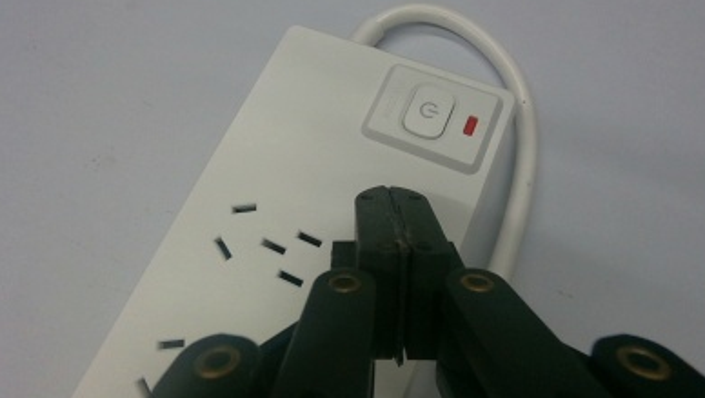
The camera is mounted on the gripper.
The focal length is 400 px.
Question: Is point (447, 157) further away from the camera than point (51, 237)?
Answer: No

Question: Given point (195, 320) and point (275, 33), return the one closer to the camera.
Answer: Point (195, 320)

Question: What distance separates point (496, 284) from the camera?
Answer: ~6.9 centimetres

Question: Tell me how far it is between point (146, 162) and point (447, 157).
Answer: ~12.0 centimetres

Question: what depth is point (146, 162) at
Answer: ~16.1 centimetres

Question: Quick one: depth of point (22, 131)?
Answer: ~17.2 centimetres

